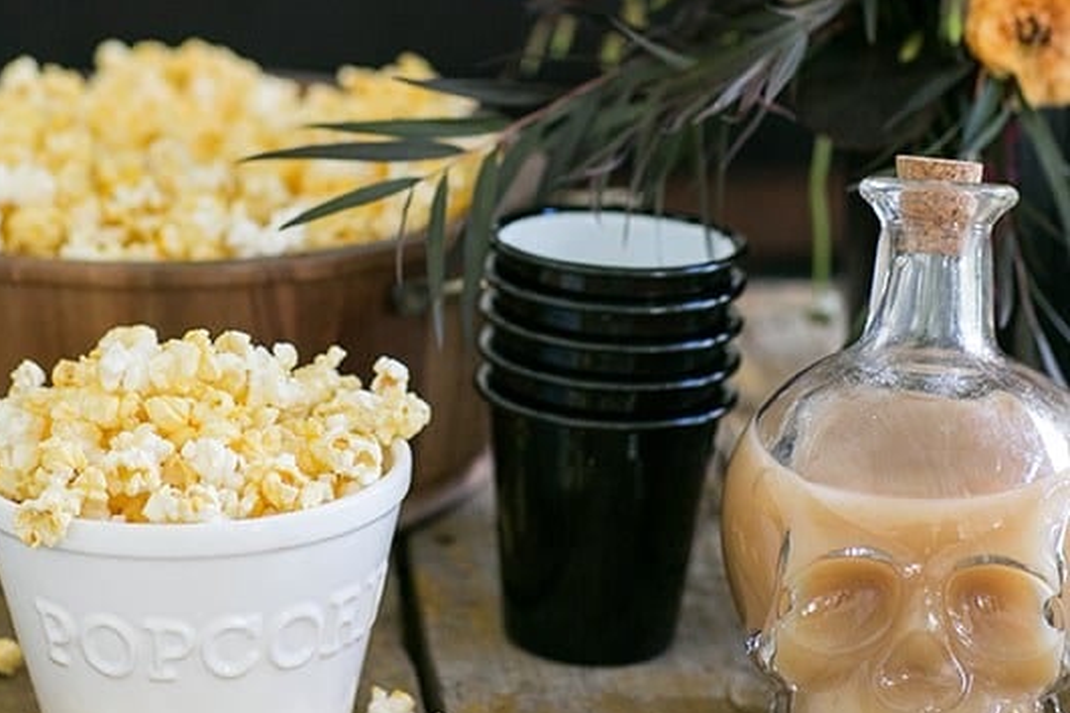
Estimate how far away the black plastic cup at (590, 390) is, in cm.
125.5
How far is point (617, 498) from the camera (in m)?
1.266
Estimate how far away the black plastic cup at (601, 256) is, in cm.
130.0
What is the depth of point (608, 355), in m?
1.253
